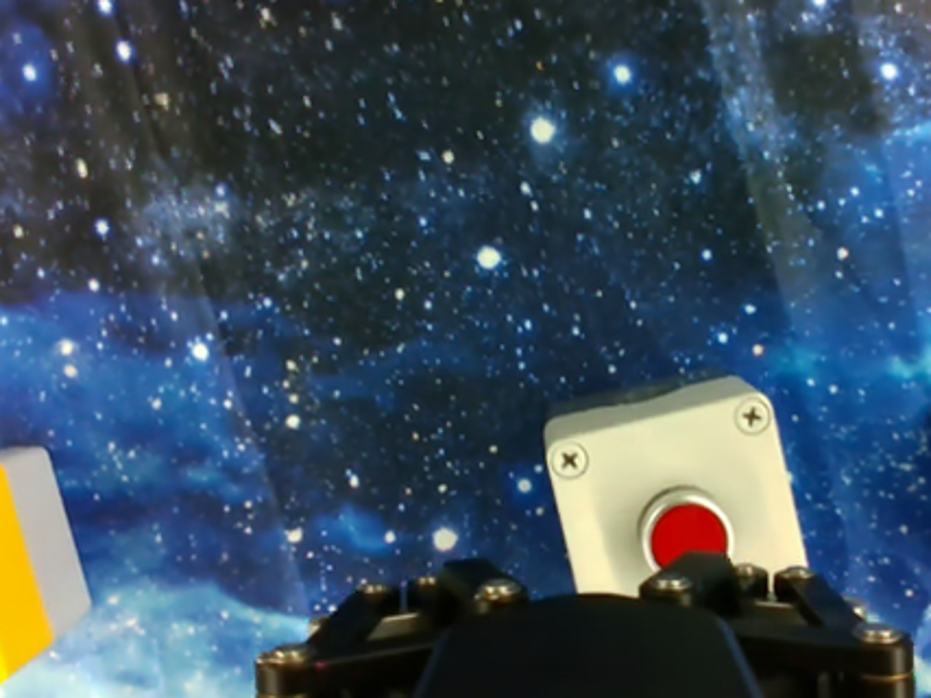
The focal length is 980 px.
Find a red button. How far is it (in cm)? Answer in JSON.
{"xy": [685, 531], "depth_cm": 30.5}
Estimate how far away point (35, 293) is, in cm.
38.0
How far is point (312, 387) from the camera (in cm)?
38.9
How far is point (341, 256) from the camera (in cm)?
38.5
